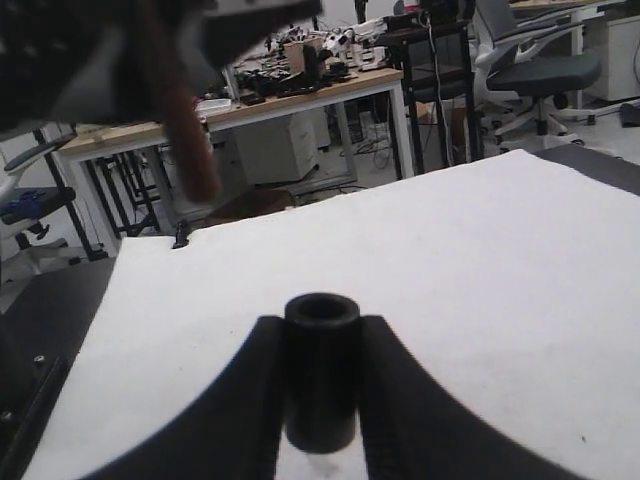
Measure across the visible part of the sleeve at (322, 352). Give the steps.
Physical size ≈ 3.6 cm
Edge pixels: (322, 292), (322, 454)
Size in the image = 454 - 292 = 162 px
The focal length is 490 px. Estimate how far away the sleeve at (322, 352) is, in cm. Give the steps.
Depth = focal length × physical size / size in the image = 490 × 3.6 / 162 = 10.9 cm
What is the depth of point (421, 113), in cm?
256.0
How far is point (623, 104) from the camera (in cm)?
327.5
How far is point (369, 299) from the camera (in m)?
0.461
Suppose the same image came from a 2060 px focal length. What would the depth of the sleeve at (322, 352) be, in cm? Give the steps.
Depth = focal length × physical size / size in the image = 2060 × 3.6 / 162 = 45.8 cm
